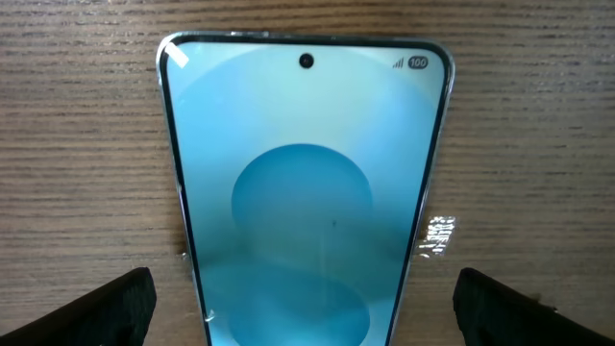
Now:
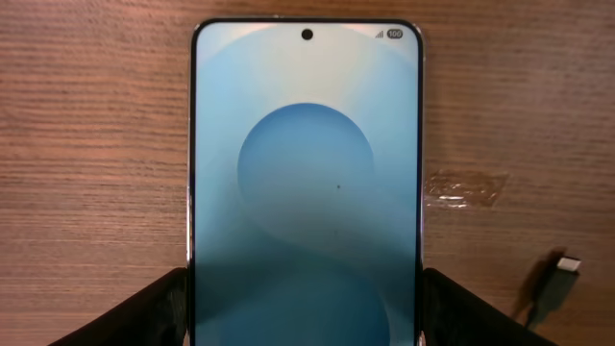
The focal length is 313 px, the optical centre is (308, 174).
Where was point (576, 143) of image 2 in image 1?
[529, 176]
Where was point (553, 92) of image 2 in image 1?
[491, 119]
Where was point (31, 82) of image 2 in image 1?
out of view
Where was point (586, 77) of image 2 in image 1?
[528, 99]
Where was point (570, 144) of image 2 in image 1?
[522, 178]
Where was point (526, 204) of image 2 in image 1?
[481, 249]
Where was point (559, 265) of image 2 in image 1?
hidden
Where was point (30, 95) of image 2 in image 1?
out of view
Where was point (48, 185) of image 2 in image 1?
out of view
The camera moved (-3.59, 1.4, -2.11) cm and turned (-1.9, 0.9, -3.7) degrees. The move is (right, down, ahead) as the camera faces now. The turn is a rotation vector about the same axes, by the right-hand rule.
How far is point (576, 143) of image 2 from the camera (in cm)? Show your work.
In image 1: (529, 176)
Lens distortion: small
With the camera's turn undone = (529, 176) rotated by (1.9, -0.9, 3.7) degrees = (521, 180)
Disparity in x = 521 − 576 = -55 px
Pixels from centre = 521 − 308 = 213 px
Depth = (focal length × move right − pixels from centre × move ahead) / disparity = (313 × (-3.59) − 213 × (-2.11)) / (-55) = (-1123.67 − (-449.43)) / (-55) = -674.24 / (-55) = 12.3 cm
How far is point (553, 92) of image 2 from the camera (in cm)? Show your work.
In image 1: (491, 119)
Lens distortion: small
With the camera's turn undone = (491, 119) rotated by (1.9, -0.9, 3.7) degrees = (489, 121)
Disparity in x = 489 − 553 = -64 px
Pixels from centre = 489 − 308 = 181 px
Depth = (focal length × move right − pixels from centre × move ahead) / disparity = (313 × (-3.59) − 181 × (-2.11)) / (-64) = (-1123.67 − (-381.91)) / (-64) = -741.76 / (-64) = 11.6 cm
